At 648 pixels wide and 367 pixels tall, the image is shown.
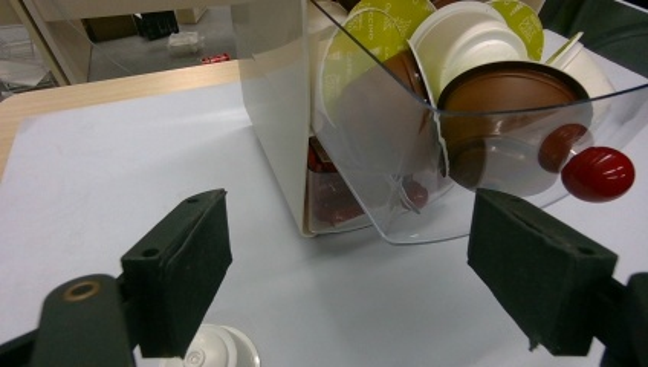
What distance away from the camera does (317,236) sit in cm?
24.4

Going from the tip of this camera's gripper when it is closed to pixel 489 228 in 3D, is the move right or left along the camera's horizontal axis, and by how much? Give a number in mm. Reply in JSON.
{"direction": "right", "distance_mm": 35}

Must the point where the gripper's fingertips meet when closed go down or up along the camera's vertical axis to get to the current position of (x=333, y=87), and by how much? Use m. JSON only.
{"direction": "up", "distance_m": 0.044}

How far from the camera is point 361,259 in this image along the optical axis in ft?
0.76

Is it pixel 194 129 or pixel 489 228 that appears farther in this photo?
pixel 194 129

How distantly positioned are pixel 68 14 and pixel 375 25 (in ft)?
5.32

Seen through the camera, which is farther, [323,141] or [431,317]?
[431,317]

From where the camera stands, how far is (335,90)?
0.415ft

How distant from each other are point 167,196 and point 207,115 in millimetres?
109

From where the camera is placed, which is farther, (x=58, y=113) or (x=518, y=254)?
(x=58, y=113)

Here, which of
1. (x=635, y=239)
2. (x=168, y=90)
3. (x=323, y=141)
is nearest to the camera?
(x=323, y=141)

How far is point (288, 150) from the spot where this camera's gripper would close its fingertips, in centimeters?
9.4

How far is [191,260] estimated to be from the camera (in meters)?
0.08

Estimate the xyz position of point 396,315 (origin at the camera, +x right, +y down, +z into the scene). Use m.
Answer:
(0.045, 0.082, 0.207)

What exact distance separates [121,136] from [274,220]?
0.18 m

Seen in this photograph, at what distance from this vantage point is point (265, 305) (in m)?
0.21

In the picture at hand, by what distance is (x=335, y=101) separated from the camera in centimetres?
13.0

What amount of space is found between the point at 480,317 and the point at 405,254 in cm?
6.0

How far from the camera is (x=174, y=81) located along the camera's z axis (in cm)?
40.9

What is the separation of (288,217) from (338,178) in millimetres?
83

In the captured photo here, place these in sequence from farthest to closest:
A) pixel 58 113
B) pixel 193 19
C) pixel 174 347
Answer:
pixel 193 19 > pixel 58 113 > pixel 174 347

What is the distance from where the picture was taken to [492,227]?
8.7cm

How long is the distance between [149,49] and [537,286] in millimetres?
2174

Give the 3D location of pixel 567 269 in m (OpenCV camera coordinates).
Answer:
(0.048, 0.017, 0.065)

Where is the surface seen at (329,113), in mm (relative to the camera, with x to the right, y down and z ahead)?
(2, -29, 137)

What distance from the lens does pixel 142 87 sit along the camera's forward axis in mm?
399

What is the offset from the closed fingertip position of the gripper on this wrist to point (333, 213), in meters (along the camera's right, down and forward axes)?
(-0.003, 0.011, 0.095)
